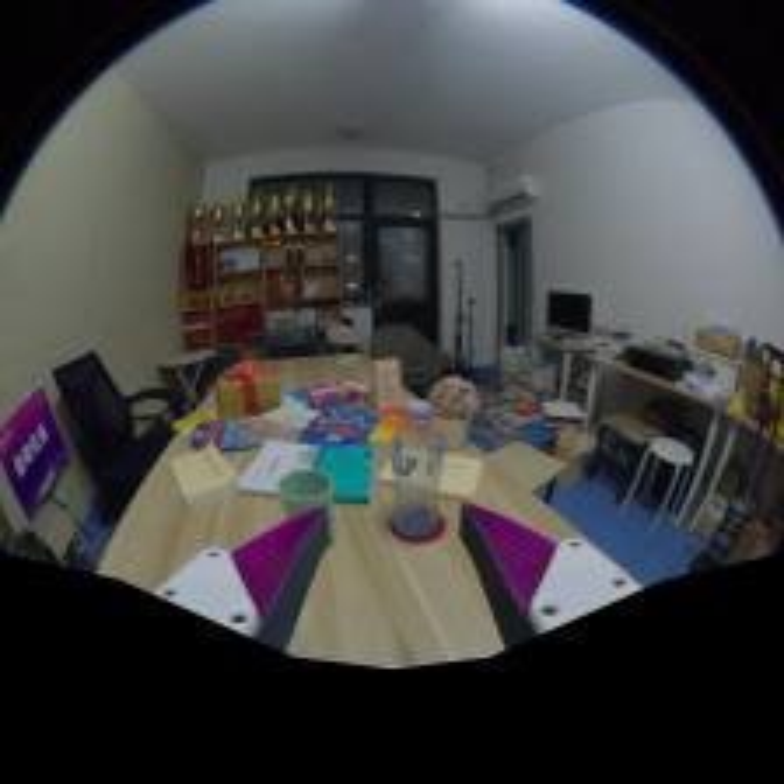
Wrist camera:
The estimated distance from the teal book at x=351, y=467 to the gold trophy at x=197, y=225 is 3436mm.
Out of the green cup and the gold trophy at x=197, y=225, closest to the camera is the green cup.
